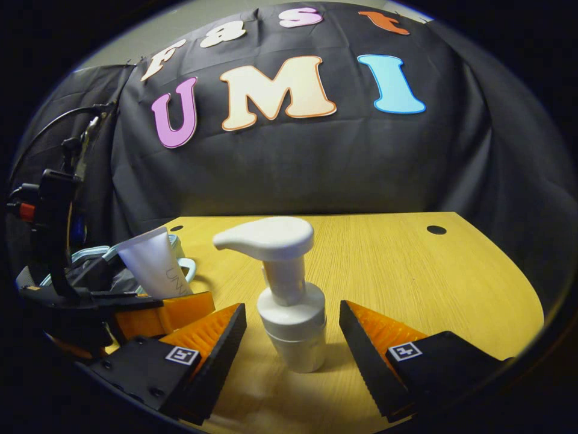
- the white pump bottle @ [288, 301] to the wooden table @ [407, 271] dist (centimetres): 28.5
- the white pump bottle @ [288, 301] camera range (centimetres): 10.6
- the surface at [227, 124] depth (from camera) (centimetres): 56.5
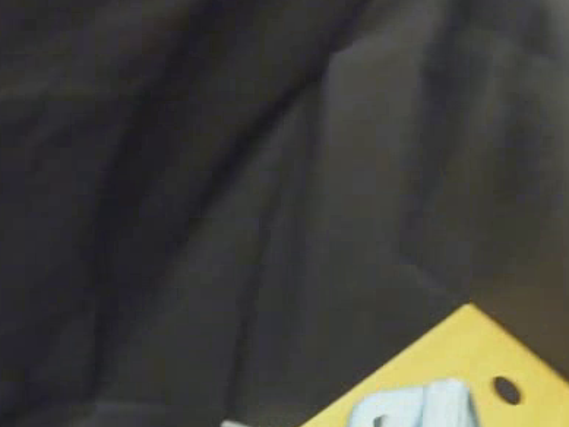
- the surface at [249, 95] to the surface at [511, 9] dist (centimetres): 39.1
- the surface at [511, 9] camera range (centimetres): 55.3
- the surface at [427, 363] depth (from camera) (centimetres): 55.8
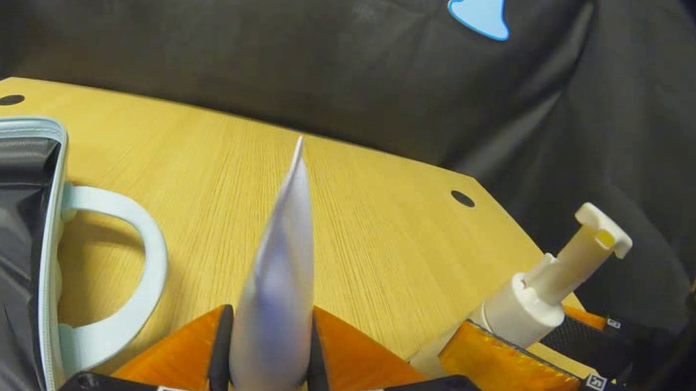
- the surface at [220, 332] to the handle @ [129, 270] dist (centimetres): 12.9
- the handle @ [129, 270] camera range (centimetres): 18.0
- the surface at [396, 20] depth (from camera) (centimetres): 47.3
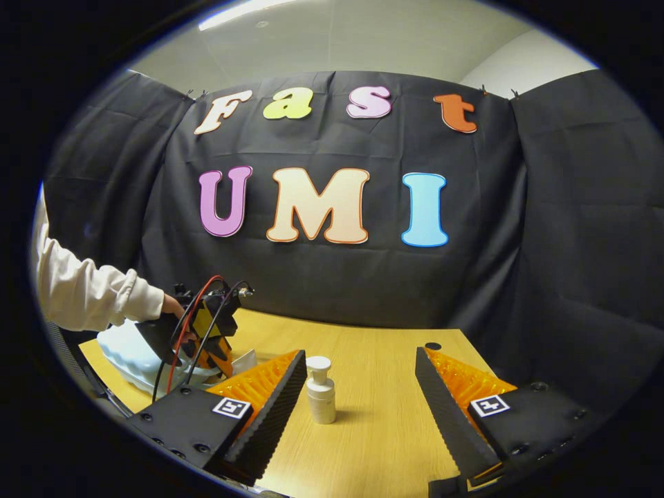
- the surface at [346, 297] to the surface at [254, 198] dist (centimetres): 55.8
- the surface at [371, 156] camera range (centimetres): 79.9
- the surface at [454, 254] depth (from camera) (centimetres): 71.6
